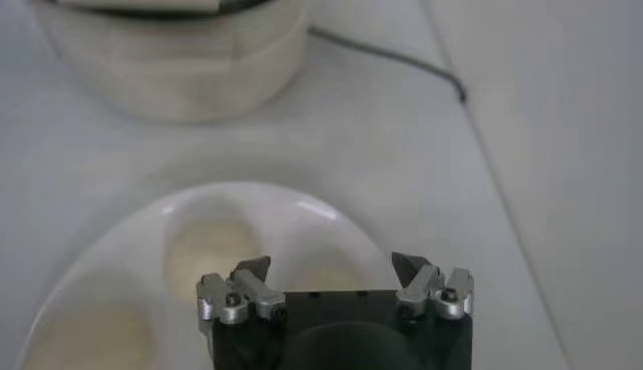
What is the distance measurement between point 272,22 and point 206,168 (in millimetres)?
163

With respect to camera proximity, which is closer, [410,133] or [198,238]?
[198,238]

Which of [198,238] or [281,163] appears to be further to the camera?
[281,163]

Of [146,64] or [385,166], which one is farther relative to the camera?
[385,166]

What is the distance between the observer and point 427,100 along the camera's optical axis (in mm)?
444

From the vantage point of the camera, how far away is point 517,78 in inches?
15.42

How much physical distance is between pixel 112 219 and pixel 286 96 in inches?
9.15

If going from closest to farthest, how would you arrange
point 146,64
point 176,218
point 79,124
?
point 146,64 → point 176,218 → point 79,124

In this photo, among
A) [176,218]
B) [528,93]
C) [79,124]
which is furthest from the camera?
[528,93]

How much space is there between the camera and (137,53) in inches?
9.14

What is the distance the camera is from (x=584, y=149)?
35.2 centimetres

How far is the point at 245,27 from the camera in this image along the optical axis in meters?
0.25

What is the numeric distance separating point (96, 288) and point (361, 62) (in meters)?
0.39

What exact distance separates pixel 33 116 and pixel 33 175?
0.07 m

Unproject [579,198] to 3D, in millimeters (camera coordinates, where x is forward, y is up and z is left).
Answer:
(377, -9, -294)

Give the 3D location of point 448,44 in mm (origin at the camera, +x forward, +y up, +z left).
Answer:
(487, 216, -185)

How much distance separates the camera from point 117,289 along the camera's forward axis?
0.28m

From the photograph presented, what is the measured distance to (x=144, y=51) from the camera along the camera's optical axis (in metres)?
0.23

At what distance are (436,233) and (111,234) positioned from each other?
0.32 m

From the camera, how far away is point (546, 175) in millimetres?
393

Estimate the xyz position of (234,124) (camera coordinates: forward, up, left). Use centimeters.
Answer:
(37.9, 7.6, 10.2)

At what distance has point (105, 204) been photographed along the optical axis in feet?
1.04

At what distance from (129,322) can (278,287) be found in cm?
12.7
